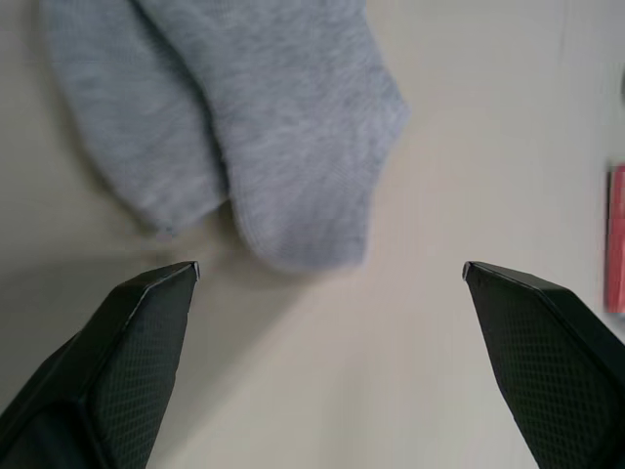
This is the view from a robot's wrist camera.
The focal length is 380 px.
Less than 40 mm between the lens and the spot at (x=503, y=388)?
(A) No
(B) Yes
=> A
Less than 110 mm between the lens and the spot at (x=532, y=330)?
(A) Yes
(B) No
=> A
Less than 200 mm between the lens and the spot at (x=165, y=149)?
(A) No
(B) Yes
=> B
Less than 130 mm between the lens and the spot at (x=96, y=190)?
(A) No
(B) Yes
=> B
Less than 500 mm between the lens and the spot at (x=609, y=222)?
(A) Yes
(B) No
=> A
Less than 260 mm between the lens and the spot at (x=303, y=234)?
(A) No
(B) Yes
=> B
